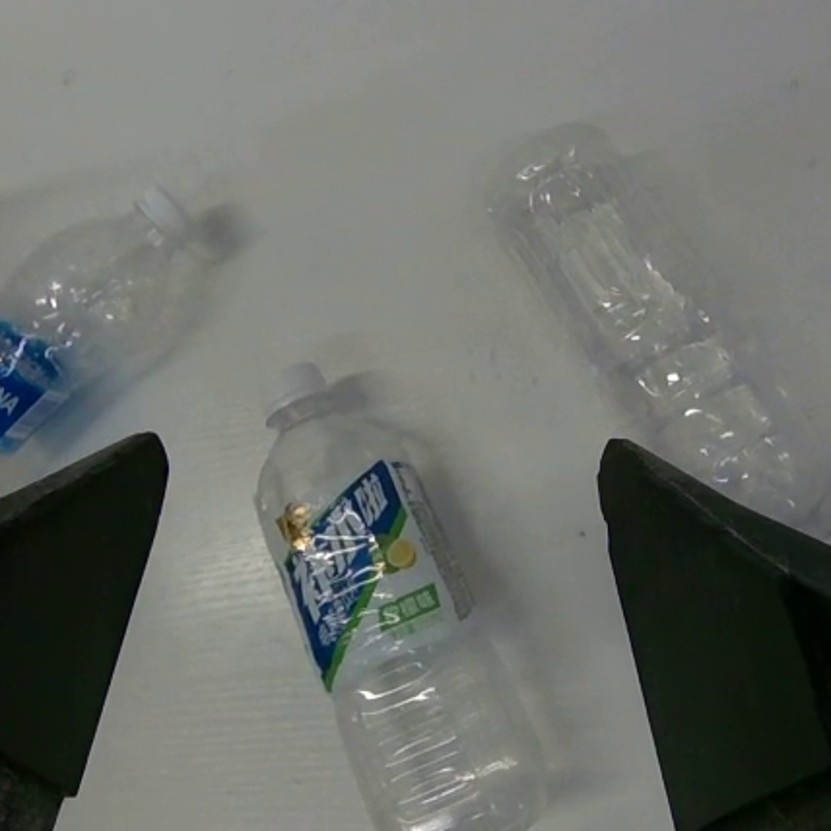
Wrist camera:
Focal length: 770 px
What side-to-side motion aligns the claw with the bottle at (439,742)? Use a full sentence.

The left/right gap between the gripper fingers and the bottle at (439,742) measures 1.7 centimeters right.

How far would the fingers have to move in a straight line to touch the white cap at (301,379)? Use a full sentence.

Right now, the white cap at (301,379) is 18.2 centimeters from the gripper tips.

